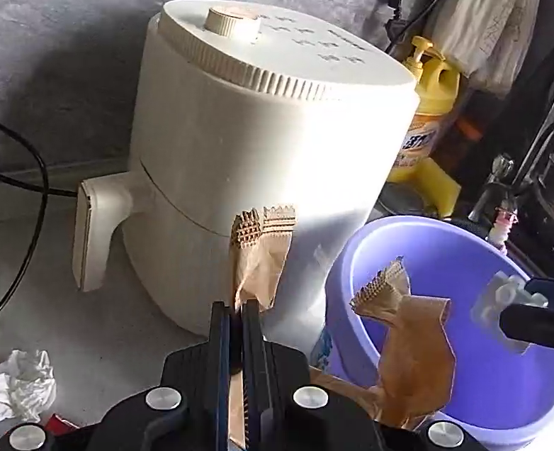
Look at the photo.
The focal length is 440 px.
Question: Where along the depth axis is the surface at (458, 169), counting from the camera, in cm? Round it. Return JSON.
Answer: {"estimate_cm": 75}

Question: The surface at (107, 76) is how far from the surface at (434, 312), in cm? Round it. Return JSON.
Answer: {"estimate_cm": 38}

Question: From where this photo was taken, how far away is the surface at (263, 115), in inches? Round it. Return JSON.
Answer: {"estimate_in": 10}

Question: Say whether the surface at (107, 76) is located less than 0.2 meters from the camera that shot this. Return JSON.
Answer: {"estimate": false}

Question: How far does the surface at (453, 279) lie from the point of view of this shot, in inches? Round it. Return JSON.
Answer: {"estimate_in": 14}

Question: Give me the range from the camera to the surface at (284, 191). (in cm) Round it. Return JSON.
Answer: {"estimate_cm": 29}

